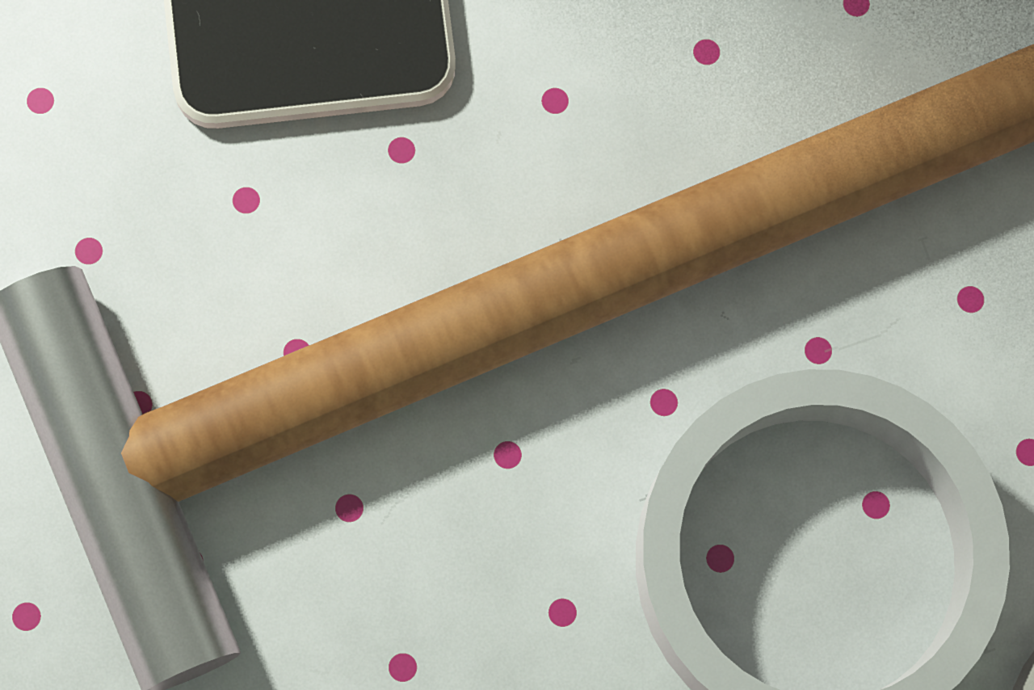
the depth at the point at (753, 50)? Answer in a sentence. In this image, the depth of the point at (753, 50) is roughly 71.5 cm.
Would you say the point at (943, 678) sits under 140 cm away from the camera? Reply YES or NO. YES
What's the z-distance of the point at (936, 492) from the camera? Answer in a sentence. Judging by eye, the point at (936, 492) is 68.9 cm from the camera.
